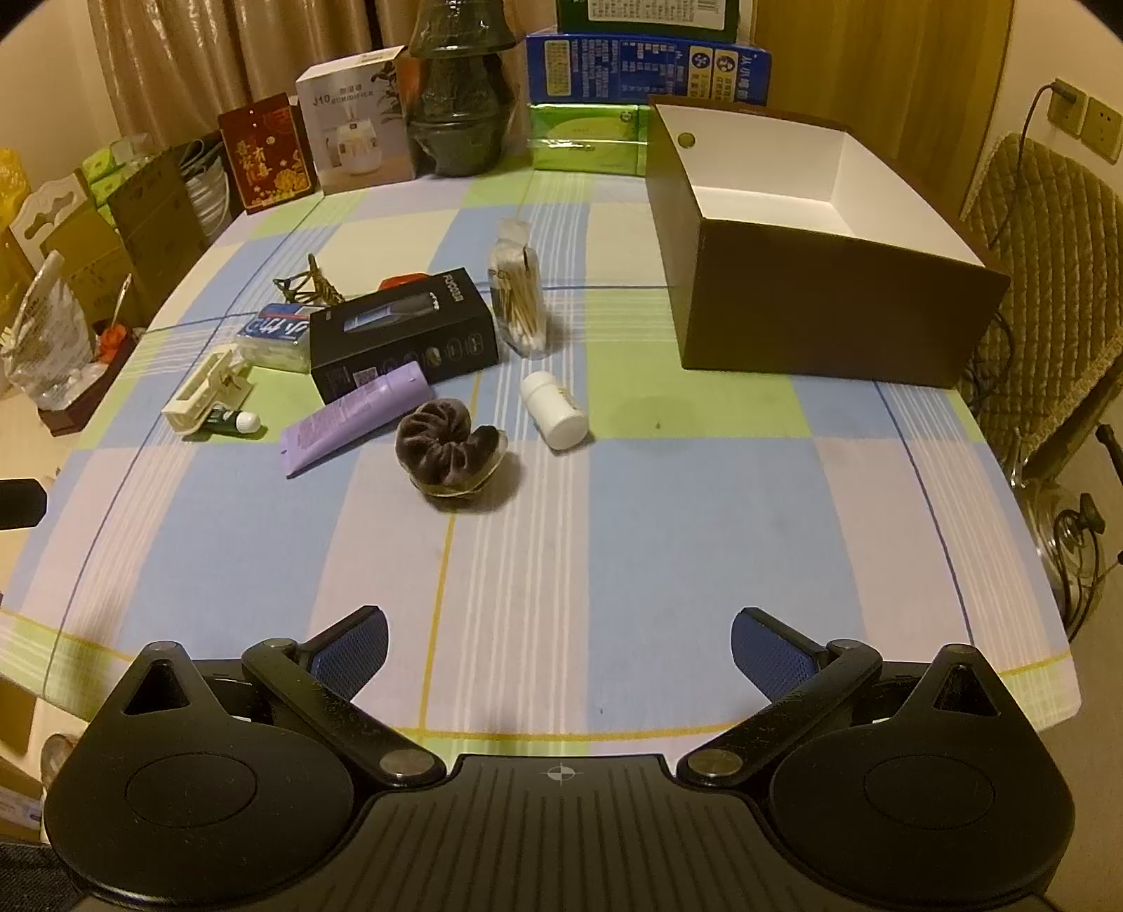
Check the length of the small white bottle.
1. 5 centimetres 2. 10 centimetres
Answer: 1
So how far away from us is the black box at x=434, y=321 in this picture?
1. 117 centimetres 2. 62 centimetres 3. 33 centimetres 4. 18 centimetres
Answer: 3
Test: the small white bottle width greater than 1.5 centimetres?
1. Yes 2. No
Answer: 1
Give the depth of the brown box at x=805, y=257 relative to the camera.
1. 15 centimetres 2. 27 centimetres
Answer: 2
